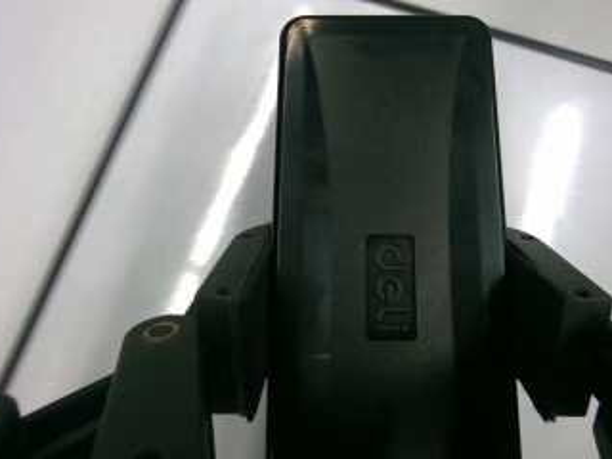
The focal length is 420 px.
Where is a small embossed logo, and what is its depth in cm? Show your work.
Location: (389, 249)
Edge pixels: (389, 235), (392, 338)
Apparent size = √((392 - 389)² + (338 - 235)²) = 103 px
True size ≈ 1.9 cm
Distance from the camera = focal length × true size / apparent size = 420 × 1.9 / 103 = 7.7 cm
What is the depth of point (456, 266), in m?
0.078
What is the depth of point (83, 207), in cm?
12.2
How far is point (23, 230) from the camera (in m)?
0.122
